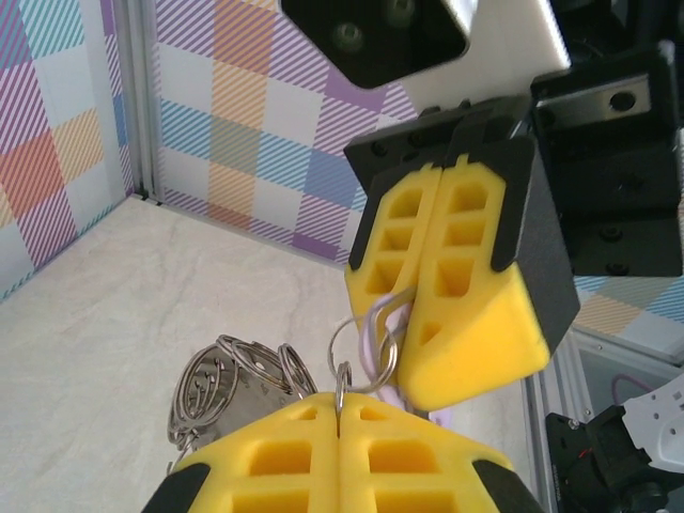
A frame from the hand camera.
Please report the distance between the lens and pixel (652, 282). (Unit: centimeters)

66.7 cm

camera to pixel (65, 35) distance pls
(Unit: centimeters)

51.8 cm

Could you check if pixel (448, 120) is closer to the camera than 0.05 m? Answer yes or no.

no

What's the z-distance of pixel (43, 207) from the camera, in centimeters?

57.2 cm

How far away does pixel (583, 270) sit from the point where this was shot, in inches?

5.6 in

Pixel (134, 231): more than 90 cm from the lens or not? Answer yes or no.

no

